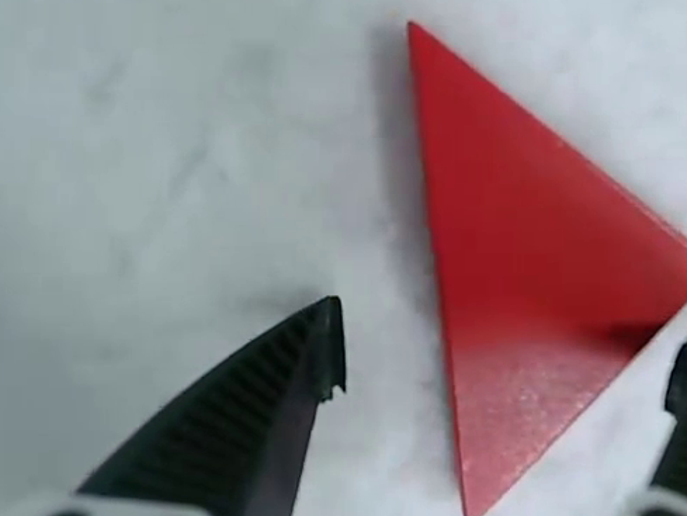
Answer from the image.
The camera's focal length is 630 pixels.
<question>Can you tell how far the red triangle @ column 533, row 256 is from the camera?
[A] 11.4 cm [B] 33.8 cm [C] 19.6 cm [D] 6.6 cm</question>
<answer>[A]</answer>
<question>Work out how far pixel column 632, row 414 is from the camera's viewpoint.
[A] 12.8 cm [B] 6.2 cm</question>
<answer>[A]</answer>
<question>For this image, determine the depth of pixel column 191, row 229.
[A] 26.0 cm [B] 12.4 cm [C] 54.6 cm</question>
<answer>[B]</answer>
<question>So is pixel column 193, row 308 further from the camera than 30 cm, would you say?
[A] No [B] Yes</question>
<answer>[A]</answer>
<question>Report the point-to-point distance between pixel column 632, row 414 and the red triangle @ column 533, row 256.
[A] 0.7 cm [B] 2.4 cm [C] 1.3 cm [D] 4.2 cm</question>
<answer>[D]</answer>
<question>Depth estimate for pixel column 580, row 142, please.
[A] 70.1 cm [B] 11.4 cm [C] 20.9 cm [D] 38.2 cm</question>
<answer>[B]</answer>
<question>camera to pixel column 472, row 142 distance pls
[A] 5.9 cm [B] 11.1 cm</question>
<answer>[B]</answer>
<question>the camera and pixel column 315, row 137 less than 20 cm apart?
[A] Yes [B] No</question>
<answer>[A]</answer>
